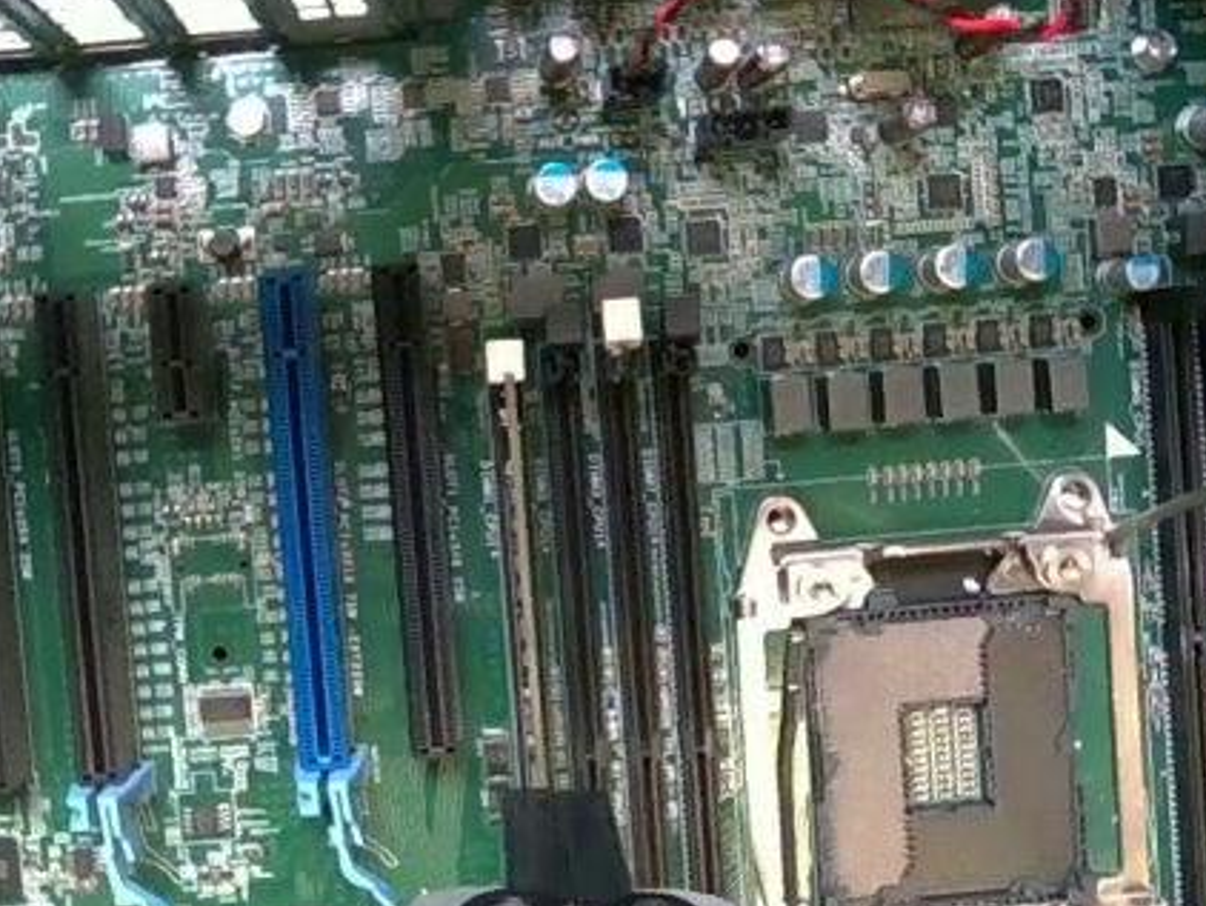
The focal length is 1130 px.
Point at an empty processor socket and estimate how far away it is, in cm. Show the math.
Location: (958, 750)
Edges: (740, 719), (1145, 691)
Size in the image = √((1145 − 740)² + (719 − 691)²) = 406 px
True size ≈ 7.8 cm
Distance = focal length × true size ÷ size in the image = 1130 × 7.8 ÷ 406 = 21.7 cm
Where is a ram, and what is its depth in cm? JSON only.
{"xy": [515, 567], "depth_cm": 21.0}
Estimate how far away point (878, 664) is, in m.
0.212
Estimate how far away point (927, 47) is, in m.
0.211
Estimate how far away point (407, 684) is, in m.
0.206
